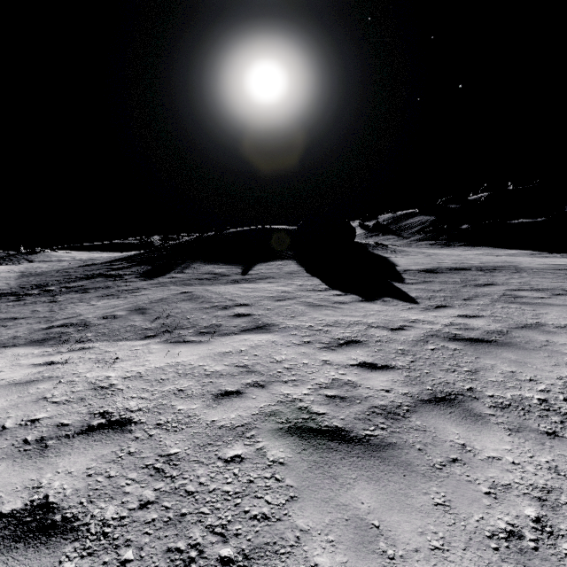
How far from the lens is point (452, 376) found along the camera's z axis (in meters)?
4.25

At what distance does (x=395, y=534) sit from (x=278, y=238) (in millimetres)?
24892

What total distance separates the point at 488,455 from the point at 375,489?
125 cm

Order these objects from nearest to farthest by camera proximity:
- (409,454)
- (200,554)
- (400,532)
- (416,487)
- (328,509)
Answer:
(200,554), (400,532), (328,509), (416,487), (409,454)

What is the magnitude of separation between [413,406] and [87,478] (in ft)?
11.3

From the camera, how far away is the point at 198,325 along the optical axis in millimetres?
7340

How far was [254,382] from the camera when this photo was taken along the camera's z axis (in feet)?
13.3

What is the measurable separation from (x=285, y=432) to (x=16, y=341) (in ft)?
27.9

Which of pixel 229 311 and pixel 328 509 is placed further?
pixel 229 311

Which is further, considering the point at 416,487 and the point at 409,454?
the point at 409,454

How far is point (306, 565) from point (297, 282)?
37.9 ft

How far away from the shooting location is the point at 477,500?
224cm

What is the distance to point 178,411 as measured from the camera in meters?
3.33

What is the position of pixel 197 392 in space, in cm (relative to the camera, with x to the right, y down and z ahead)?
(-114, 145, 374)

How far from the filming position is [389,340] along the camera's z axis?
18.6 feet

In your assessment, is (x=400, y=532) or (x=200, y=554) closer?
(x=200, y=554)

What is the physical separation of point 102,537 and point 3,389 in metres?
3.41

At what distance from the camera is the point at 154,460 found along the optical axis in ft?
8.54

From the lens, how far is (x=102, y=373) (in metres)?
4.37

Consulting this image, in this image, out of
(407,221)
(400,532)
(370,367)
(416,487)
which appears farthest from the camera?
(407,221)

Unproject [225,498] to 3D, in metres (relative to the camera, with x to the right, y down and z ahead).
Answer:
(-0.46, 1.70, 2.24)

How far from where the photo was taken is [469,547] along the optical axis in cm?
190

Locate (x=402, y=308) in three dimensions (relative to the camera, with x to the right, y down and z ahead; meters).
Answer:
(3.46, 0.73, 8.23)
